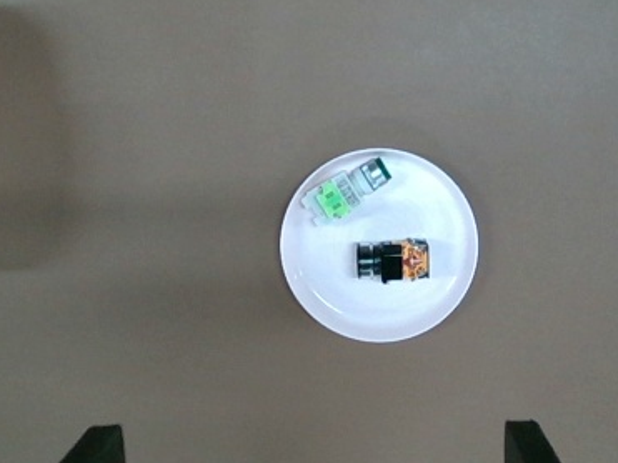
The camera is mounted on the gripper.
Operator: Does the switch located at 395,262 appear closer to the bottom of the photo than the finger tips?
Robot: Nope.
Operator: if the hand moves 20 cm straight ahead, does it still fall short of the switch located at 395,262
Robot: Yep.
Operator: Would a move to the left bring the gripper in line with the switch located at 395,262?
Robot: Nope.
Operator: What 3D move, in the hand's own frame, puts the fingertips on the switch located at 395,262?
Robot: Right 5.0 cm; down 4.6 cm; forward 42.7 cm.
